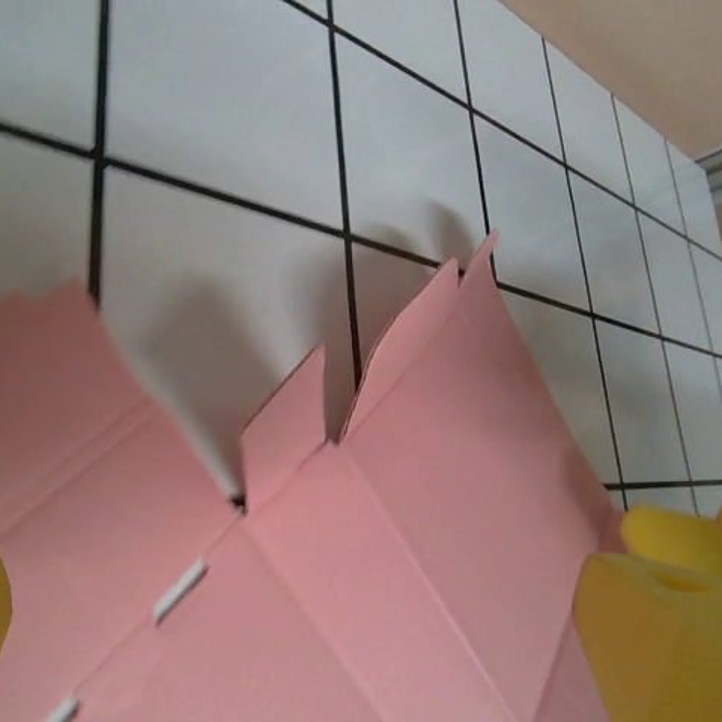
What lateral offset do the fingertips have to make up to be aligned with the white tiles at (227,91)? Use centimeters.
About 2.2cm left, I think.
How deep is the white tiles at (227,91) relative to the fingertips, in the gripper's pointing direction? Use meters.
I'd say 0.165m.
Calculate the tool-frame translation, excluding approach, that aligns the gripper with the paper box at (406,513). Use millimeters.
Shift 44mm right and 76mm down.
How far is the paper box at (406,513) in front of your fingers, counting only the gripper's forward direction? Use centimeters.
Still 10.5cm.
